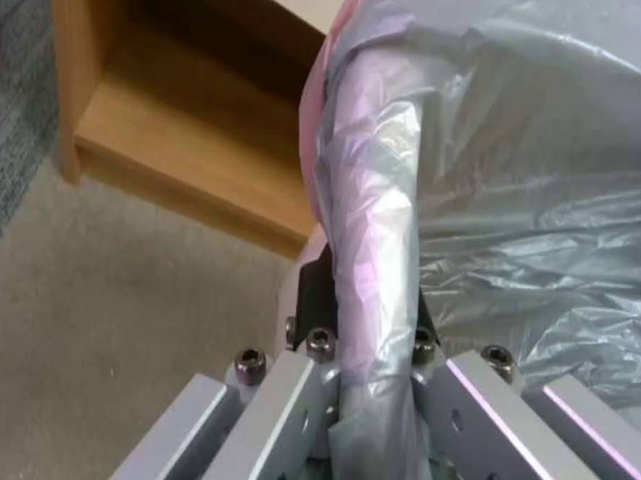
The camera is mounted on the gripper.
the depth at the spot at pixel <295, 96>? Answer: 0.602 m
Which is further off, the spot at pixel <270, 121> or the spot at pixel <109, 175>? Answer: The spot at pixel <270, 121>
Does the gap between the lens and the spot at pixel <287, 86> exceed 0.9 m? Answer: No
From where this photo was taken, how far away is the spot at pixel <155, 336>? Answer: 0.403 m
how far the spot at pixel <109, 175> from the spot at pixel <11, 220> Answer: 0.102 m
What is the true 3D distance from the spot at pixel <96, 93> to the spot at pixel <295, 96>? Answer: 0.295 m
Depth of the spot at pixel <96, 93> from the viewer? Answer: 0.415 m
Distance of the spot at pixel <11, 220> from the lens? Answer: 0.376 m
